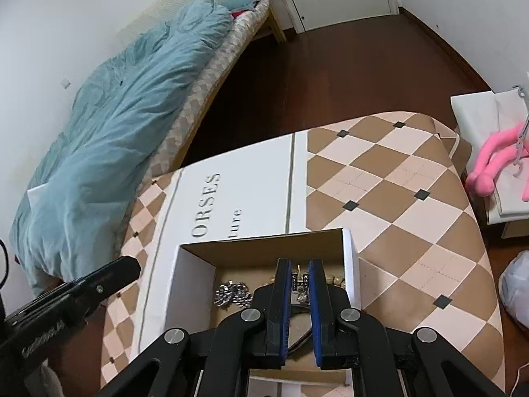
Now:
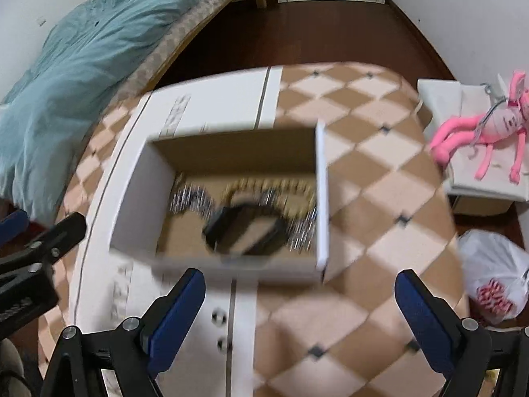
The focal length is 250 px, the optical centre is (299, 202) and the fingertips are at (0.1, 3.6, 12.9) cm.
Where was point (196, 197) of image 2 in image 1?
[237, 291]
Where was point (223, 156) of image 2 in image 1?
[257, 256]
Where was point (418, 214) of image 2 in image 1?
[459, 291]
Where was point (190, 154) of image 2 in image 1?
[225, 253]
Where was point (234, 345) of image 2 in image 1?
out of view
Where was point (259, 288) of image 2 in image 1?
[303, 385]
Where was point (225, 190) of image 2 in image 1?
[263, 285]
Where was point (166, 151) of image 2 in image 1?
[201, 252]
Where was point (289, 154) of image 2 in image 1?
[320, 251]
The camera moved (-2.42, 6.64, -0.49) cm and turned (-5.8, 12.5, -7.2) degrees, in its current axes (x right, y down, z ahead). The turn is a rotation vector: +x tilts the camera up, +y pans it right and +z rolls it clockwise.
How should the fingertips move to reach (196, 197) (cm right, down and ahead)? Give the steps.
Same point in image 1: (237, 291)
Lens distortion: too large to triangulate
Depth ~ 25.4 cm
Right of the camera ~ -11.1 cm
Down from the camera ~ -0.6 cm
Offset = (right, down, depth) - fingertips = (-11.1, -0.6, 25.4) - (0.1, 3.6, 12.9) = (-11.2, -4.2, 12.5) cm
Would the fingertips close on that exact spot? no
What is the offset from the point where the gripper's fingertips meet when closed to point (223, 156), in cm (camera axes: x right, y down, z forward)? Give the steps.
Same point in image 1: (257, 256)
Lens distortion: small
Without the rotation = (257, 256) rotated by (5.8, -12.5, 7.2) degrees = (194, 223)
Shift in y = 223 - 156 = 67 px
Pixels from centre = 223 - 202 = 21 px
Depth = (focal length * move down - pixels from centre * move ahead) / shift = (250 * 6.64 - 21 * (-0.49)) / 67 = (1660 - (-10.29)) / 67 = 1670.29 / 67 = 24.9 cm
Right of the camera ~ -7.9 cm
Down from the camera ~ -4.8 cm
Offset = (right, down, depth) - fingertips = (-7.9, -4.8, 24.9) - (0.1, 3.6, 12.9) = (-8.0, -8.4, 12.0) cm
Would the fingertips close on that exact spot? no
